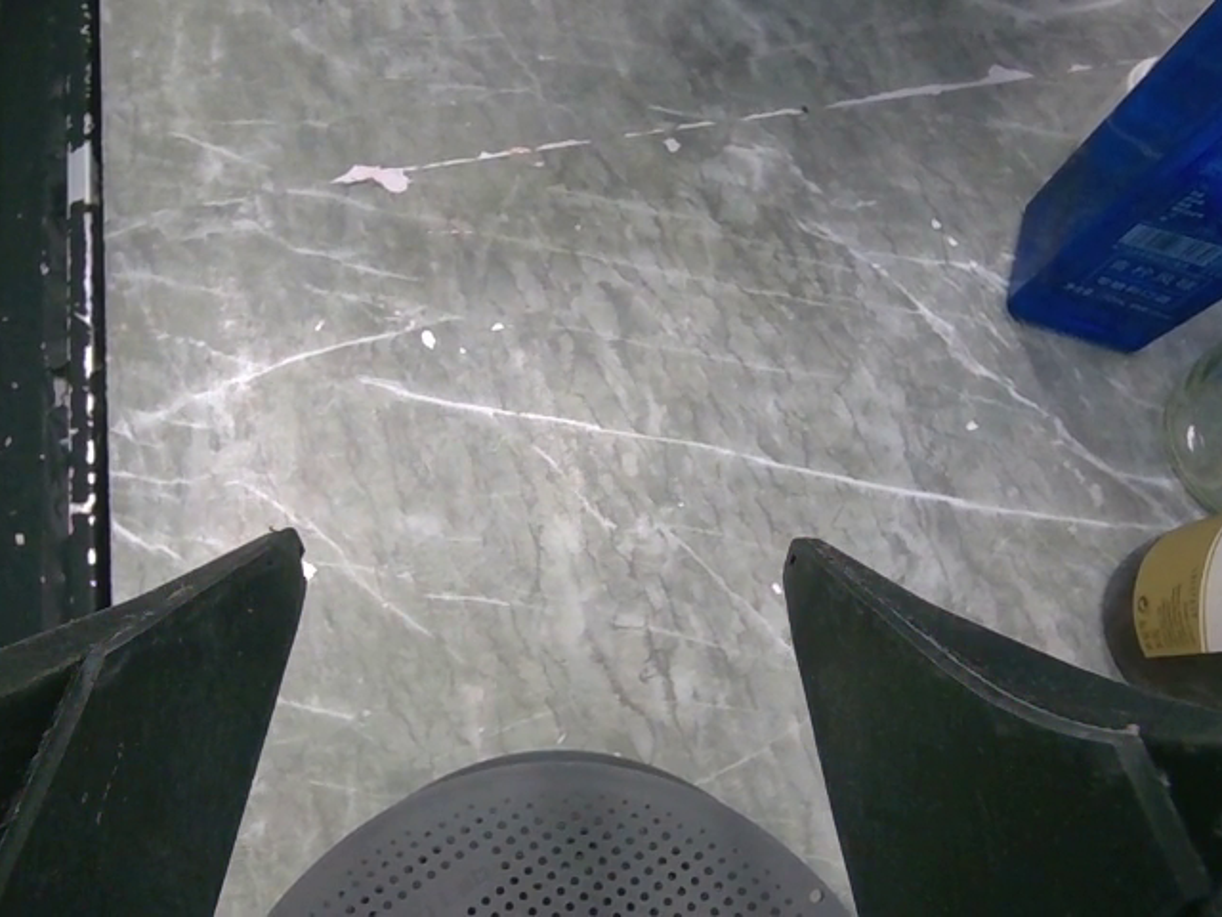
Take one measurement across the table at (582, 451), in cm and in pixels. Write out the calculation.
True size ≈ 42.4 cm
Endpoints: (113, 459), (1161, 442)
Size in the image = √((1161 − 113)² + (459 − 442)²) = 1048 px
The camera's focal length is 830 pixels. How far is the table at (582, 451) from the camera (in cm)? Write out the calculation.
Distance from the camera = focal length × true size / size in the image = 830 × 42.4 / 1048 = 33.6 cm
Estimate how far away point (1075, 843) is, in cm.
6.3
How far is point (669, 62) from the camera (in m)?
0.388
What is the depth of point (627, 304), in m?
0.351
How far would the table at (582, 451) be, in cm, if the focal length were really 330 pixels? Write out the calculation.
Distance from the camera = focal length × true size / size in the image = 330 × 42.4 / 1048 = 13.4 cm
